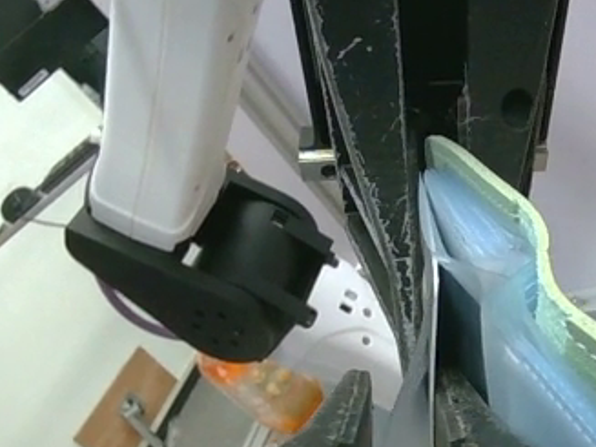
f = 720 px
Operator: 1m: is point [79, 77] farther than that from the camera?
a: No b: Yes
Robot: b
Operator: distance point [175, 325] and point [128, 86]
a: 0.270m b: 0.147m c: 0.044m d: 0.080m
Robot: b
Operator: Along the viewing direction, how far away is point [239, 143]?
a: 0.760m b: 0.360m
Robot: a
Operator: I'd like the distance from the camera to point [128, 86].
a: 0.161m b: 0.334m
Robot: b
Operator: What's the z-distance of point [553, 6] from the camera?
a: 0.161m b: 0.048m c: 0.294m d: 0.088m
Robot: a
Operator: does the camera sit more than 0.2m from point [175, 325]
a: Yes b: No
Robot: a
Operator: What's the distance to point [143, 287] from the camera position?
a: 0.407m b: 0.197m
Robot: a
